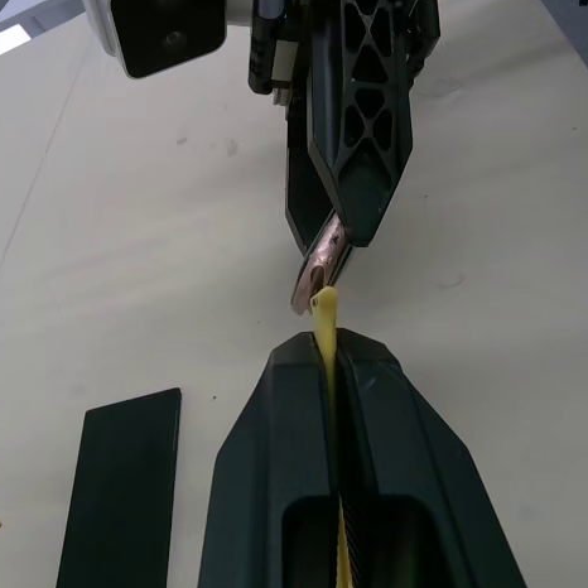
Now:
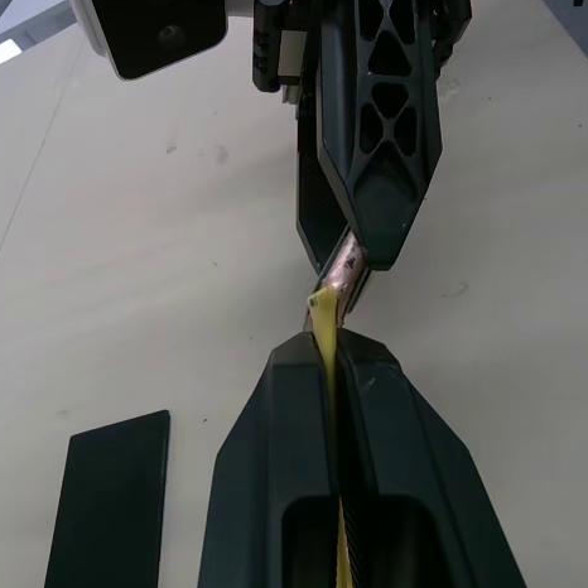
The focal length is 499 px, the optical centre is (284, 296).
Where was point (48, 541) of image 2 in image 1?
[65, 507]
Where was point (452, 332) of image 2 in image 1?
[443, 321]
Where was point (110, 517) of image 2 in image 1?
[124, 486]
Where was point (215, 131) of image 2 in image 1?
[223, 125]
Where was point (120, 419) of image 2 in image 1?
[132, 396]
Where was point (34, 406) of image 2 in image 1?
[50, 384]
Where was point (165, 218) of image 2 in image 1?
[175, 209]
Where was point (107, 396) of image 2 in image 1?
[120, 375]
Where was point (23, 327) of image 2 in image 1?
[38, 309]
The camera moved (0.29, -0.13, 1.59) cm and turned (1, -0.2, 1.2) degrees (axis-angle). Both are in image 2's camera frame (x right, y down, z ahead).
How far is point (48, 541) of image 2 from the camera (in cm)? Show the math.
Same point in image 1: (65, 507)
Lens distortion: small
Corrected for the turn = (65, 507) rotated by (-1, 0.2, -1.2) degrees = (70, 522)
Parallax in x = 70 - 48 = 22 px
Pixels from centre = 70 - 284 = -214 px
Depth = (focal length * move right - pixels from centre * move ahead) / parallax = (499 * 0.29 - (-214) * 1.59) / 22 = (144.71 - (-340.26)) / 22 = 484.97 / 22 = 22.0 cm
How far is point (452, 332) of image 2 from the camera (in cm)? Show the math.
Same point in image 1: (443, 321)
Lens distortion: small
Corrected for the turn = (443, 321) rotated by (-1, 0.2, -1.2) degrees = (446, 326)
Parallax in x = 446 - 452 = -6 px, too small to triangulate
Estimated depth ≈ 19.3 cm
